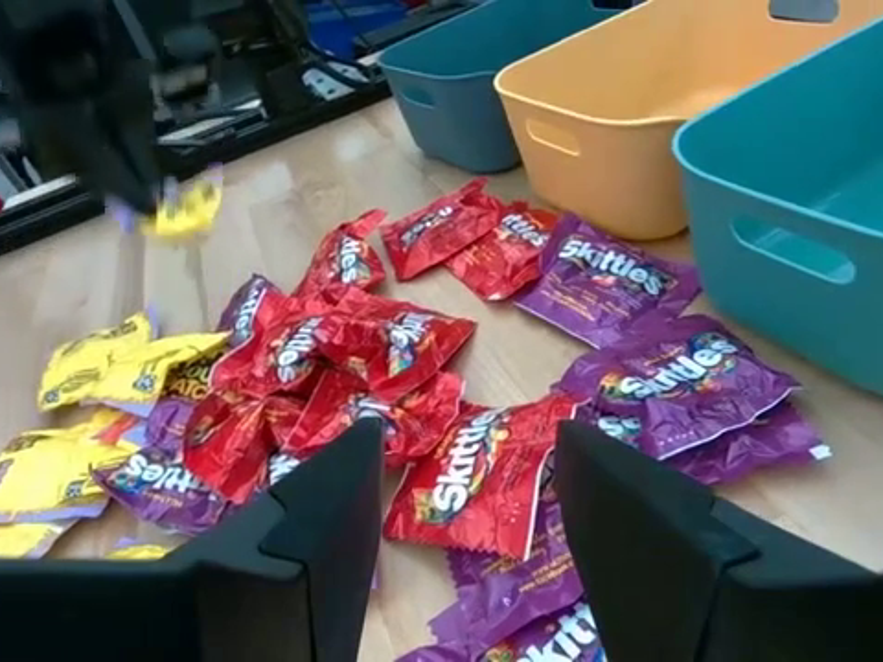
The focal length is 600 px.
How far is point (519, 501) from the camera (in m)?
0.199
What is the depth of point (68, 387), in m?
0.352
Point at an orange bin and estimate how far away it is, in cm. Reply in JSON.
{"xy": [600, 94], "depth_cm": 40.7}
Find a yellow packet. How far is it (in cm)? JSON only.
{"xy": [2, 541], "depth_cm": 27.1}
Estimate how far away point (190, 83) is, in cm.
39.2
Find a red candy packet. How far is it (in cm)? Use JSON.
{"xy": [424, 238], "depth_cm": 37.3}
